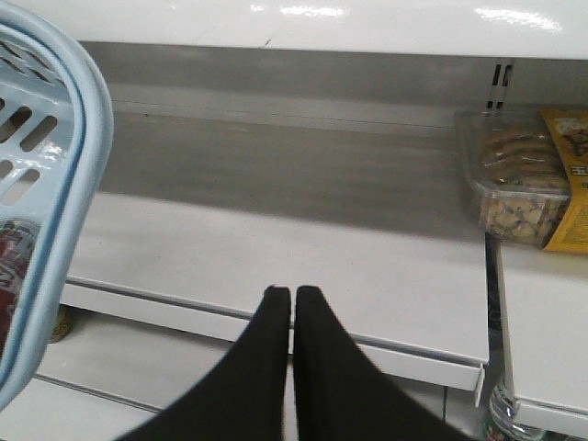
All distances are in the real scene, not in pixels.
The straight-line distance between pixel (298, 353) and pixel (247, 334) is 1.8 cm.
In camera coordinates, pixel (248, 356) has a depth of 8.2 cm.
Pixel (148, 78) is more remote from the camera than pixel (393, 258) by 25.9 cm.
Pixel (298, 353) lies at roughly 10.4 cm from the camera.
